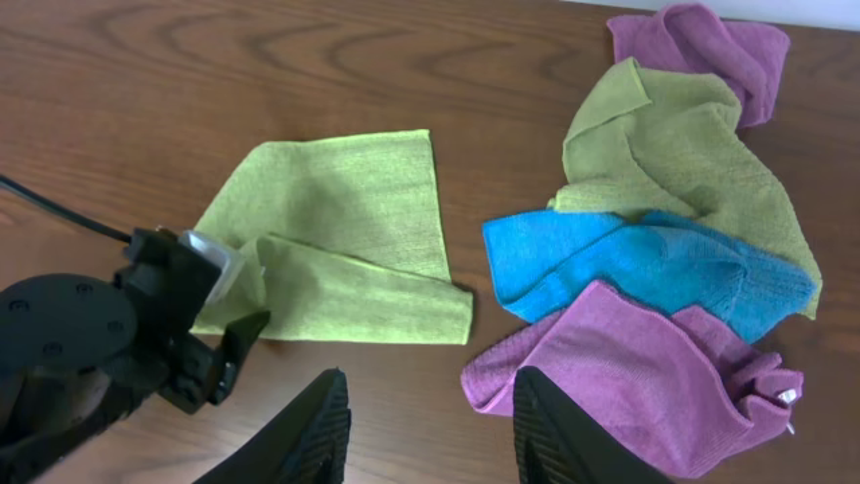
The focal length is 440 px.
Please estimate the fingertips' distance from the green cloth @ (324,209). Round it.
38 cm
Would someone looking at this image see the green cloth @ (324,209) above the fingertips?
yes
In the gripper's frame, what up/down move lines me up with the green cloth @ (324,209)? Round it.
down 9 cm
